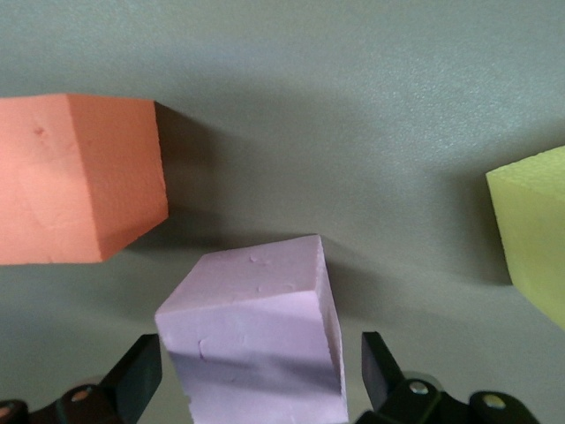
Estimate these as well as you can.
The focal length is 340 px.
> For the hand to aim right at the pink block seen at column 250, row 331, up or down according to its camera?
up
> Horizontal and vertical move so the jaws point at the yellow foam cube in cm? Digits only. Use signs: + is right and down.
(10.1, -7.3)
> Looking through the wrist camera, do I go up or down to face the orange-red block seen at column 83, row 183 head-on?
up
> How far sideways must you move the gripper to be aligned with the orange-red block seen at column 83, row 183 in cm? Digits only. Positive means right.
-5.7
